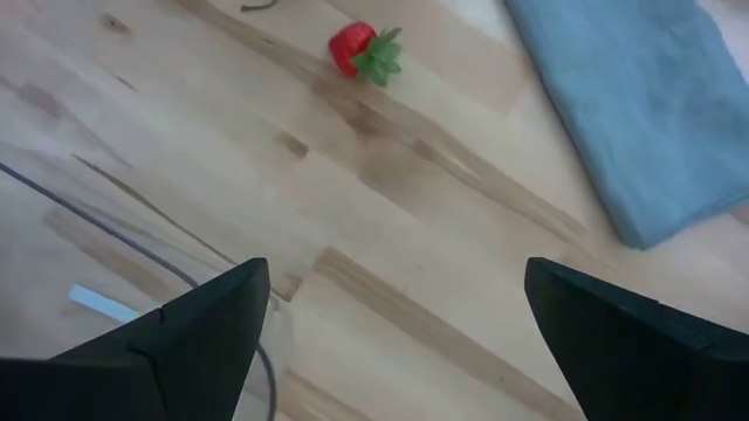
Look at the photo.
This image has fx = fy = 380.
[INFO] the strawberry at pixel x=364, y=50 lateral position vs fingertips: 0.6 in to the left
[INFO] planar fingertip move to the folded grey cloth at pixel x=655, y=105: 6.9 in to the right and 1.3 in up
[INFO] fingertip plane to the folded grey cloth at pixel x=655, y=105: 6.4 in
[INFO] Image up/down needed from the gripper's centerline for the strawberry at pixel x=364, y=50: up
